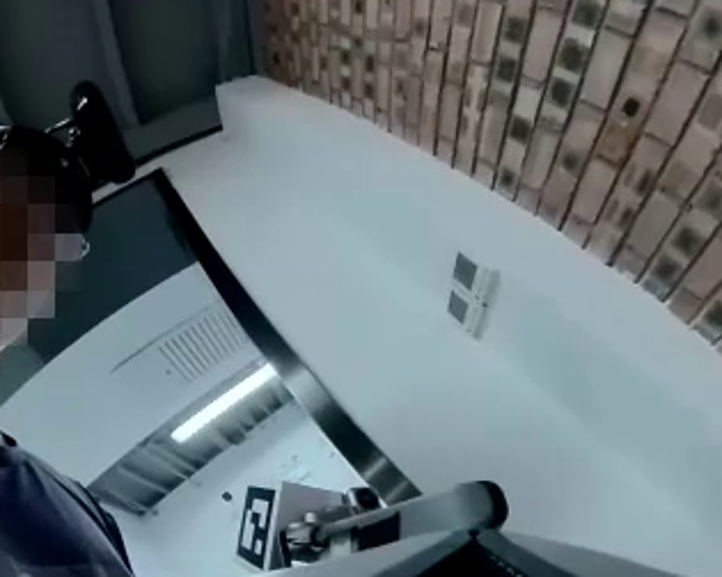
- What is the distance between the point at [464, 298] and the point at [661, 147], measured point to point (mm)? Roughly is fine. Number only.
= 439
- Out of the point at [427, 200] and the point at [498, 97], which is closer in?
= point at [498, 97]
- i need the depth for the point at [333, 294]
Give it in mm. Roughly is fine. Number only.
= 820
